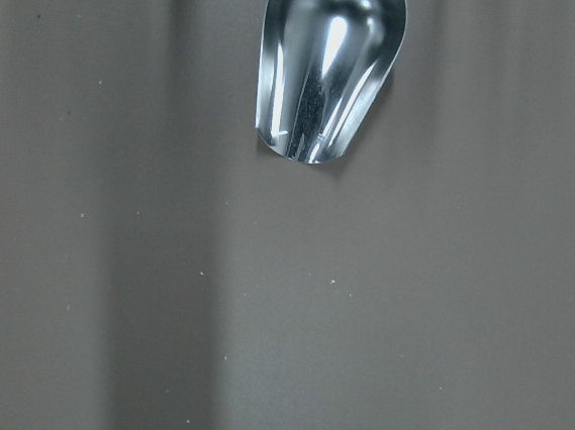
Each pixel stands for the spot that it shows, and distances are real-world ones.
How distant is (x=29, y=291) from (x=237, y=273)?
164 millimetres

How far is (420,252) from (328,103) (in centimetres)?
13.5

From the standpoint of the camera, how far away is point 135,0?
35.6cm

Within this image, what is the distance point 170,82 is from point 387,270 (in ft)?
0.727

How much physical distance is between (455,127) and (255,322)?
0.710ft

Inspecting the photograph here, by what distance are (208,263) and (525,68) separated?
11.28 inches

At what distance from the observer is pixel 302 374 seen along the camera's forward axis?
1.208 ft

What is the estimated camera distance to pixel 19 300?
1.206 feet

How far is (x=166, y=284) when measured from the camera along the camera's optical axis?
1.202 feet

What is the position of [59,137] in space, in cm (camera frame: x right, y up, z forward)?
(-17.6, 6.0, 36.2)

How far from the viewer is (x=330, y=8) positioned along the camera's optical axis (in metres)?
0.328

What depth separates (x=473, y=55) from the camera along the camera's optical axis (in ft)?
1.163

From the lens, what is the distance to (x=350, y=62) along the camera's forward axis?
1.087ft

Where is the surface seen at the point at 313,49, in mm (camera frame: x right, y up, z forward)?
(19, 117, 331)

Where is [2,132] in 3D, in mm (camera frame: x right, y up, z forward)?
(-220, 63, 362)

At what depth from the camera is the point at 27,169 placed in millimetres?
363

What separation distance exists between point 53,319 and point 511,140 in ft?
1.255

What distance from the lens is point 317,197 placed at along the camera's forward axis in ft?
1.187
